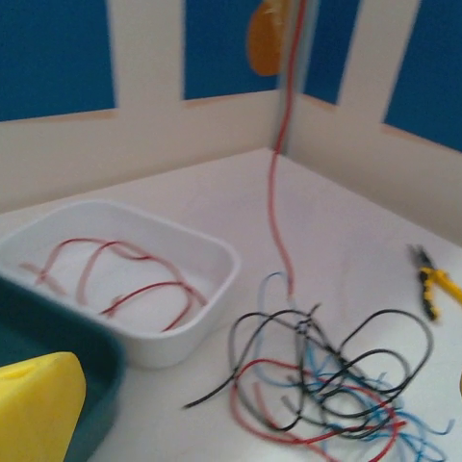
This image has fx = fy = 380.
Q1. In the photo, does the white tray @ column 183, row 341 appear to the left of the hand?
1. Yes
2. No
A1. 1

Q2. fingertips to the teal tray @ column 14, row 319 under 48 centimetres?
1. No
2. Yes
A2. 2

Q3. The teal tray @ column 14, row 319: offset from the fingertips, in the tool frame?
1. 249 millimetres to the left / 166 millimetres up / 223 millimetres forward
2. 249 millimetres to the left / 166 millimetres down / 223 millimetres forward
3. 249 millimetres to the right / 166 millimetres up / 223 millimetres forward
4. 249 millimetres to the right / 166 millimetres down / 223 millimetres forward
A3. 2

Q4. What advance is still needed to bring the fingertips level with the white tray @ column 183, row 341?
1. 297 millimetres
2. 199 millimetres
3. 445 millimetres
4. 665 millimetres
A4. 2

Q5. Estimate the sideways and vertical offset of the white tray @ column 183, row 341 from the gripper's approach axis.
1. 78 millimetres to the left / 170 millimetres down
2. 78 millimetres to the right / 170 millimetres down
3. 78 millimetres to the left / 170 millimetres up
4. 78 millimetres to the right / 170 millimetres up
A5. 1

